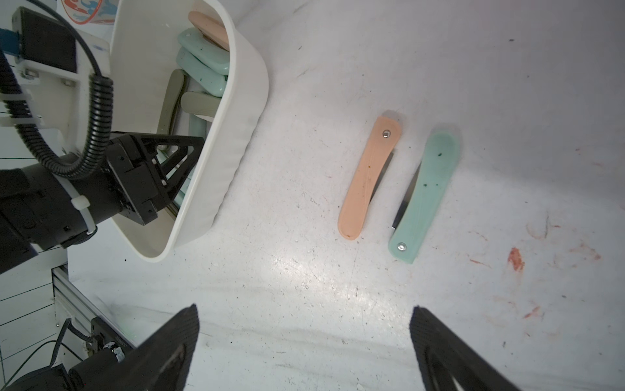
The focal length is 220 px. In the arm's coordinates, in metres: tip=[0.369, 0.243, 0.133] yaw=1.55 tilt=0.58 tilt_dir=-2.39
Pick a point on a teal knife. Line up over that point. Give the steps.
Teal knife: pixel (423, 199)
Where the gripper would land: (357, 247)
Error right in the image ≈ 0.051 m
Error up in the image ≈ 0.043 m
Image right, in the arm's axes = (cos(yaw), sin(yaw)) = (cos(1.55), sin(1.55)) = (0.021, 1.000)
Image up, in the arm's axes = (-sin(yaw), cos(yaw)) = (-1.000, 0.021)
Move = error right · image right + error up · image up = 0.051 · (0.021, 1.000) + 0.043 · (-1.000, 0.021) = (-0.042, 0.052) m
Target = tip + move = (0.369, 0.243) + (-0.042, 0.052) = (0.327, 0.295) m
Length of the move = √((-0.042)² + 0.052²) = 0.067 m
Lined up to begin with (within 0.02 m)? 0.067 ≥ 0.02, so no
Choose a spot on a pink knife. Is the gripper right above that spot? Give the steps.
Pink knife: pixel (367, 180)
Where the gripper would land: (357, 247)
Error right in the image ≈ 0.009 m
Error up in the image ≈ 0.057 m
Image right, in the arm's axes = (cos(yaw), sin(yaw)) = (cos(1.55), sin(1.55)) = (0.021, 1.000)
Image up, in the arm's axes = (-sin(yaw), cos(yaw)) = (-1.000, 0.021)
Move = error right · image right + error up · image up = 0.009 · (0.021, 1.000) + 0.057 · (-1.000, 0.021) = (-0.057, 0.010) m
Target = tip + move = (0.369, 0.243) + (-0.057, 0.010) = (0.312, 0.253) m
Length of the move = √((-0.057)² + 0.010²) = 0.058 m
Lined up (within 0.02 m)? 0.058 ≥ 0.02, so no
